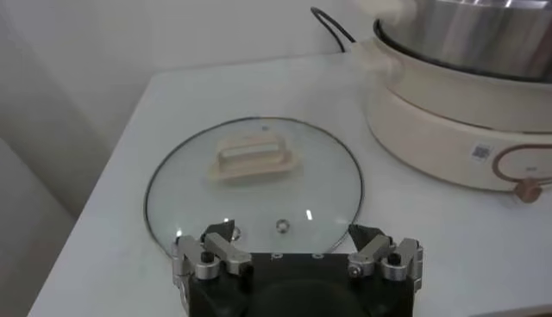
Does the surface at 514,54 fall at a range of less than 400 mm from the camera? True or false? True
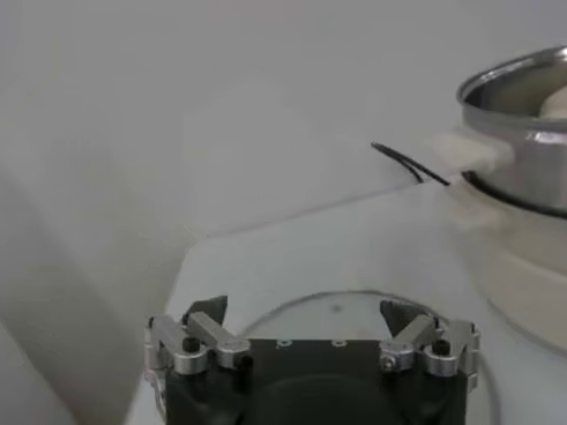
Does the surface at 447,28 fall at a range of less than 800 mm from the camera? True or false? True
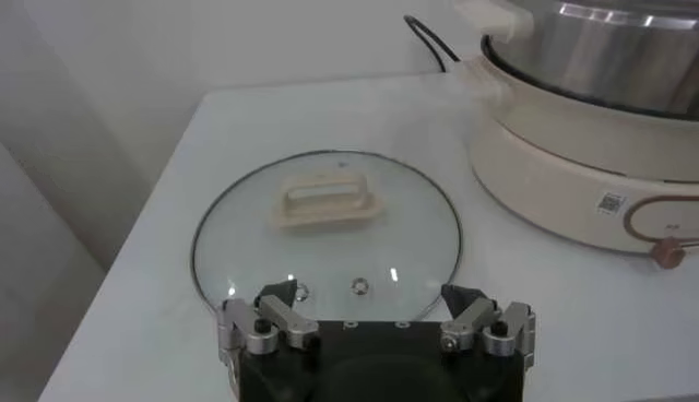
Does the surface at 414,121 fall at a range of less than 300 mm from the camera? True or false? False
